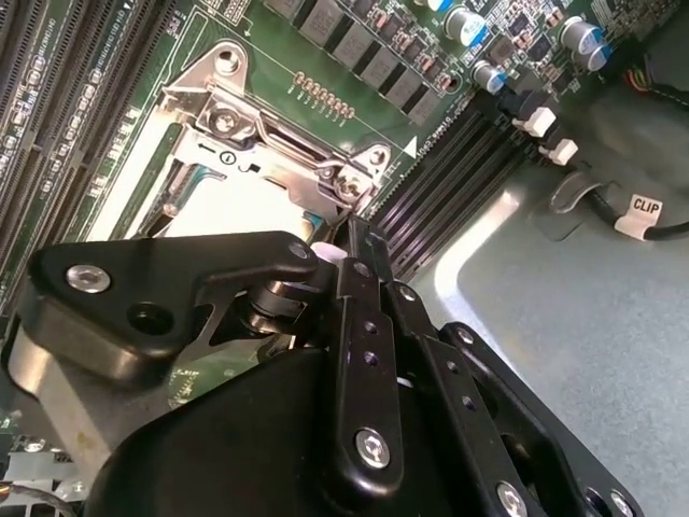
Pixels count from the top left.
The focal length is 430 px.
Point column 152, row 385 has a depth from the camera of 2.6 inches.
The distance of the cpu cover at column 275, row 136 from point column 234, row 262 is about 1.8 inches.
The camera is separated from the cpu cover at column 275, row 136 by 4.7 inches.
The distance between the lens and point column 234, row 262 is 3.6 inches.
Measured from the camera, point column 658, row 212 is 5.2 inches away.
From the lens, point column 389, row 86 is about 4.7 inches away.
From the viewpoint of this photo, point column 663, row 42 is 5.7 inches away.
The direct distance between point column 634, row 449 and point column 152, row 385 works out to 5.3 inches.
